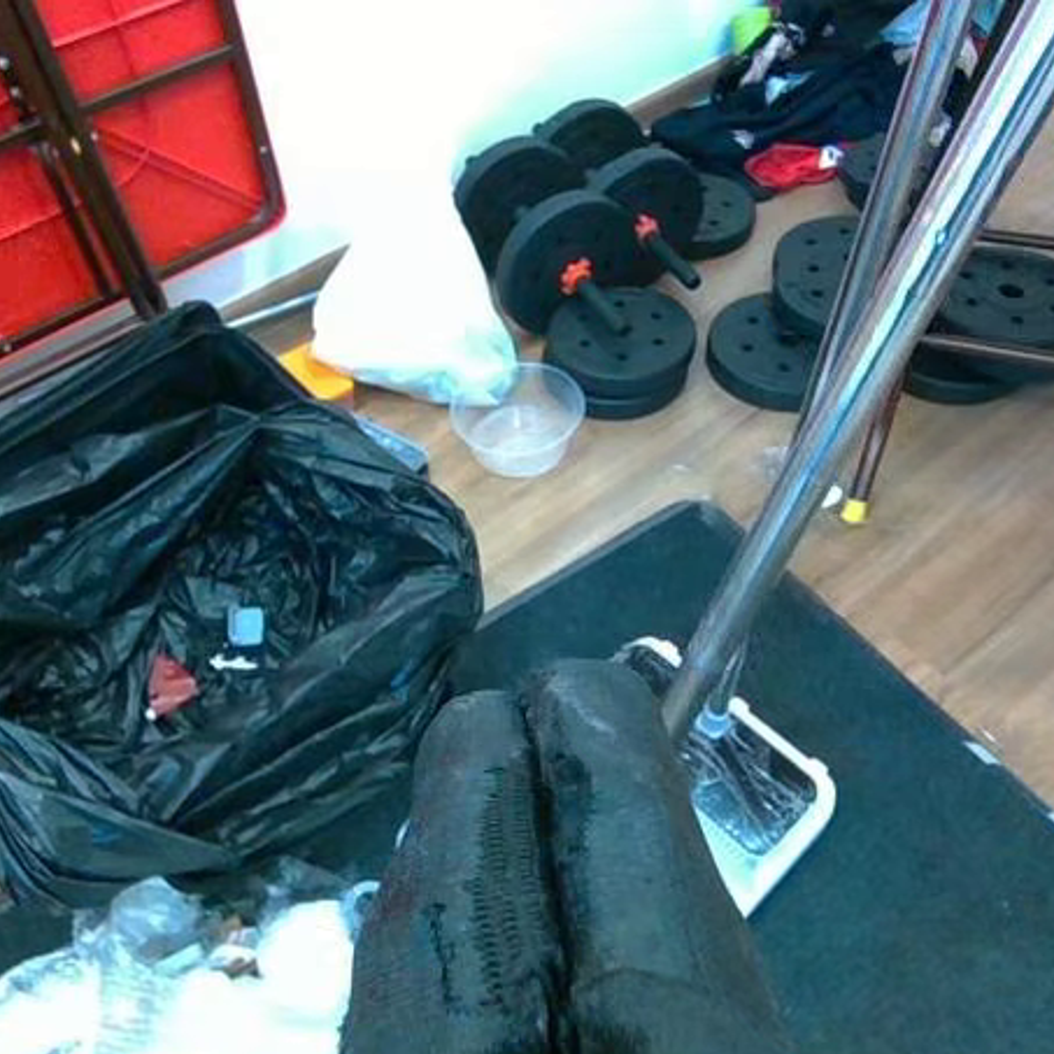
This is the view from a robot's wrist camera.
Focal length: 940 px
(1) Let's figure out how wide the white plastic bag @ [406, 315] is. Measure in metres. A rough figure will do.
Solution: 0.22 metres
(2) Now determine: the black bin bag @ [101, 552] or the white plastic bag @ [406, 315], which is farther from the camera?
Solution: the white plastic bag
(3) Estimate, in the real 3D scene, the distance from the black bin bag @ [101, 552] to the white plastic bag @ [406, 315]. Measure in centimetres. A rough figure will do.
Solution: 48 centimetres
